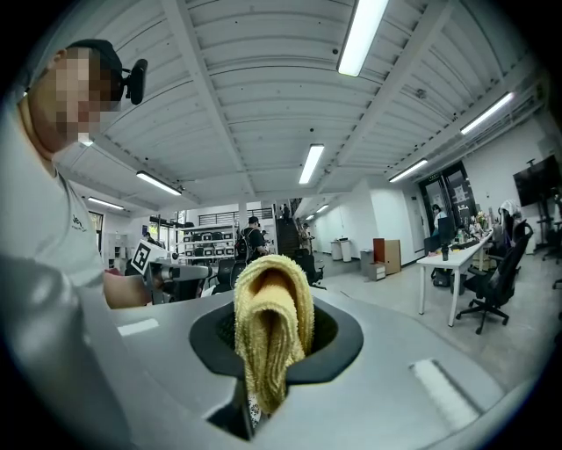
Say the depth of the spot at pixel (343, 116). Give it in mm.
The depth is 1523 mm.

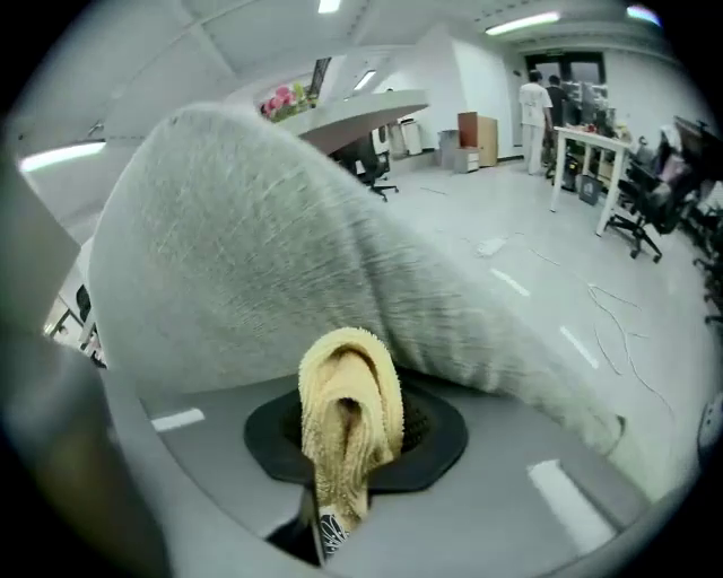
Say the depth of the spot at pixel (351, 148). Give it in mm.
The depth is 1610 mm.

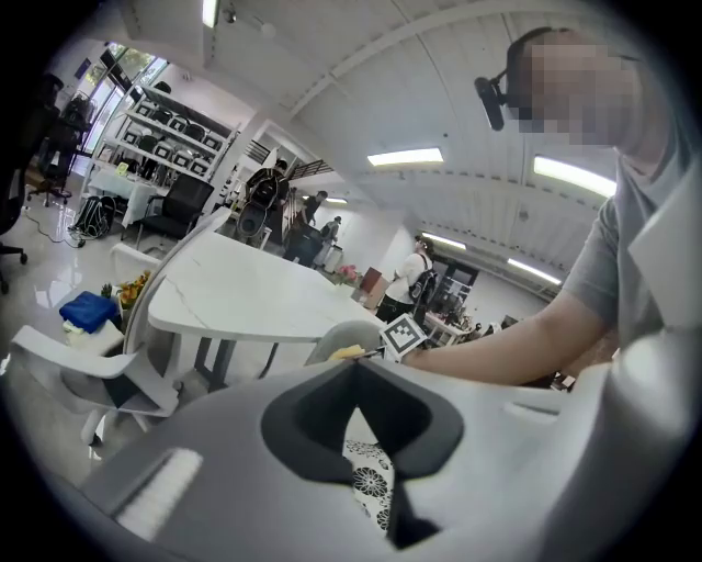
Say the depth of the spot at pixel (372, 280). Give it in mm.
The depth is 4101 mm.

